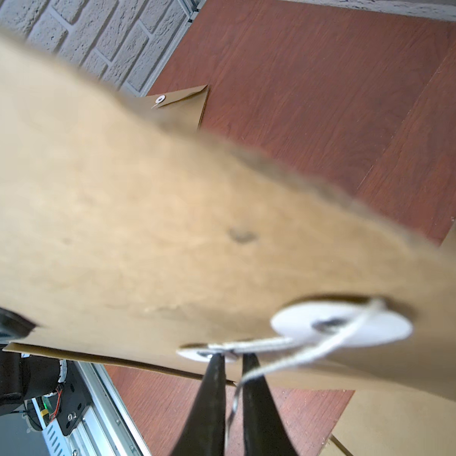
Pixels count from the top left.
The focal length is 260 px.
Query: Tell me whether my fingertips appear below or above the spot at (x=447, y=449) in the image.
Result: above
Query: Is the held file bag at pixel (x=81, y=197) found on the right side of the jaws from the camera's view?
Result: no
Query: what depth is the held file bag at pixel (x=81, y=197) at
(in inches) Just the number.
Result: 1.4
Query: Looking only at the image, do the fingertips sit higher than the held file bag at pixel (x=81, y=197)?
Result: no
